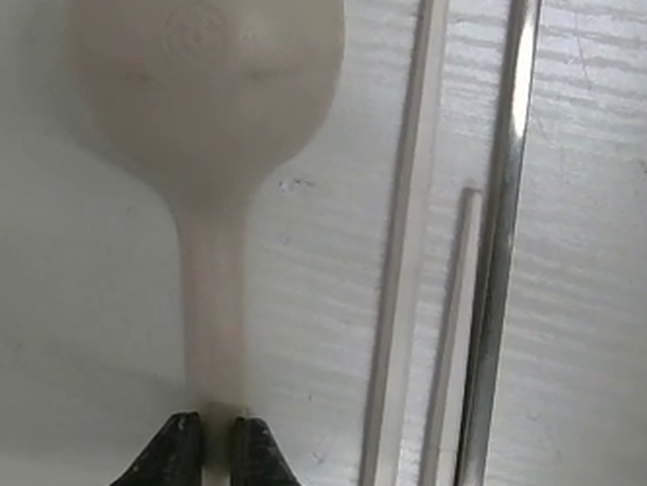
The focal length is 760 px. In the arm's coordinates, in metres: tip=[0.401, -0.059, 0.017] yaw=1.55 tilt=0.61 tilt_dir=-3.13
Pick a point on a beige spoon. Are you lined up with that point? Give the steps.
Beige spoon: pixel (206, 39)
Going straight down, the gripper lands at: (215, 427)
Gap right in the image ≈ 0.002 m
Gap up in the image ≈ 0.070 m
Image right, in the arm's axes = (cos(yaw), sin(yaw)) = (cos(1.55), sin(1.55)) = (0.021, 1.000)
Image up, in the arm's axes = (-sin(yaw), cos(yaw)) = (-1.000, 0.021)
Move = gap right × image right + gap up × image up = 0.002 × (0.021, 1.000) + 0.070 × (-1.000, 0.021) = (-0.070, 0.003) m
Target = tip + move = (0.401, -0.059) + (-0.070, 0.003) = (0.331, -0.056) m
Length of the move = √((-0.070)² + 0.003²) = 0.070 m
Lined up (within 0.02 m)? 0.070 ≥ 0.02, so no
